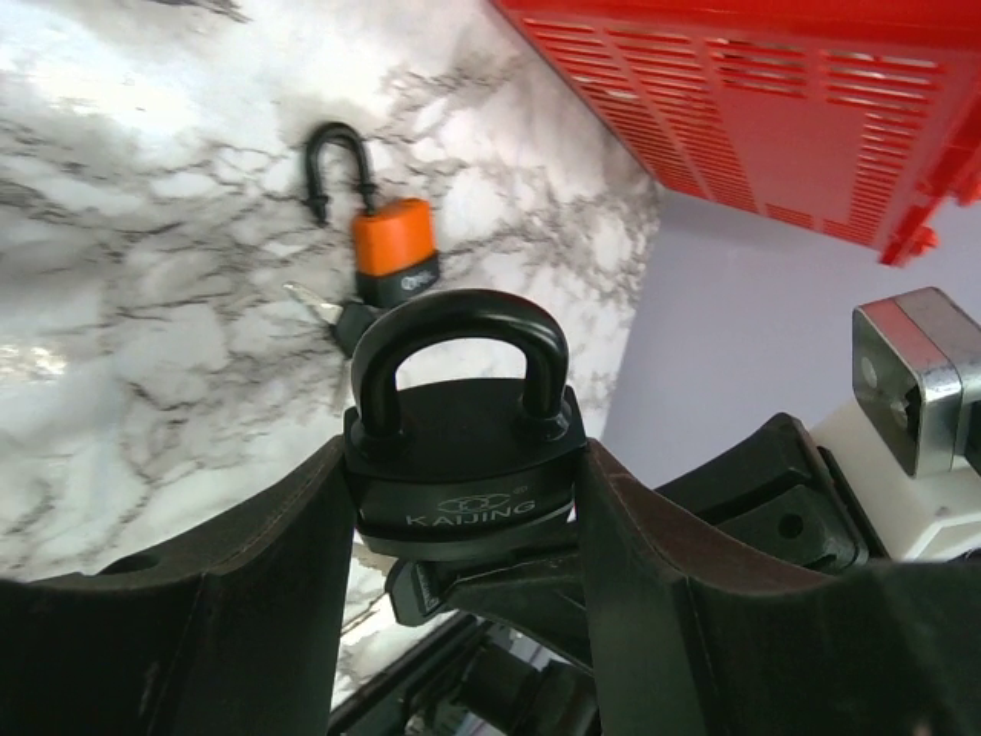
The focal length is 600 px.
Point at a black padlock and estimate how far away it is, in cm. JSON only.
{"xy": [462, 466], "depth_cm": 12.8}
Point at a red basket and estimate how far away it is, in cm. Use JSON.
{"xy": [825, 115], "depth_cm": 29.2}
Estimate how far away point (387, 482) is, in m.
0.125
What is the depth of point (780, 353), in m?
0.671
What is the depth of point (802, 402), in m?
0.667
